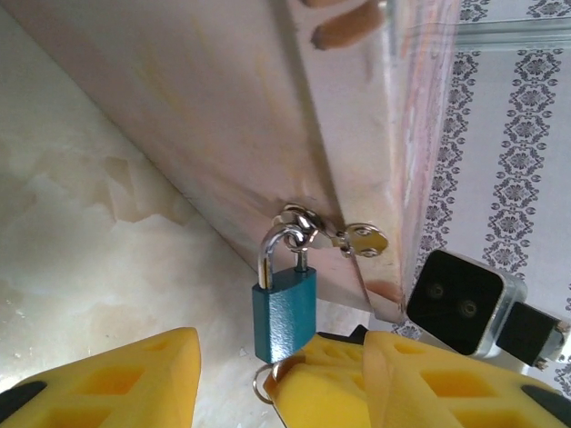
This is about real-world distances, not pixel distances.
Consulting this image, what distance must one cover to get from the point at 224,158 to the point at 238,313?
4.94 inches

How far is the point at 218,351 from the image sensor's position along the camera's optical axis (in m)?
0.190

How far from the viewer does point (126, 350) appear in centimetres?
7.6

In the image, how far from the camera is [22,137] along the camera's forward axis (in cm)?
8.7

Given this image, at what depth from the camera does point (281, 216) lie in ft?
0.364

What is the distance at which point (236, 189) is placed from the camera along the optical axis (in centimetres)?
11.7

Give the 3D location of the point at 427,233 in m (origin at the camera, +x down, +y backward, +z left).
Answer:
(0.037, -0.701, -0.277)

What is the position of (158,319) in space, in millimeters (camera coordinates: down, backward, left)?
(43, -143, 52)

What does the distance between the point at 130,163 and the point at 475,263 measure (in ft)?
0.526

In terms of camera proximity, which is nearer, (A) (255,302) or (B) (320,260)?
(A) (255,302)

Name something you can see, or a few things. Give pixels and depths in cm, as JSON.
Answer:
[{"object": "padlock", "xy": [285, 310], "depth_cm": 11.0}]

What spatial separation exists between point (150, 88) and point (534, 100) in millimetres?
781

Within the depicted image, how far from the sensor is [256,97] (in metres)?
0.072

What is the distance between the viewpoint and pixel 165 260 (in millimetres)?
142

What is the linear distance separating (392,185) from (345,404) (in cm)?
7.9

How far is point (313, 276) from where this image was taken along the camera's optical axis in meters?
0.123

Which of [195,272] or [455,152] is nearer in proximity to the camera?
[195,272]

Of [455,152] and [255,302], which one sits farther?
[455,152]
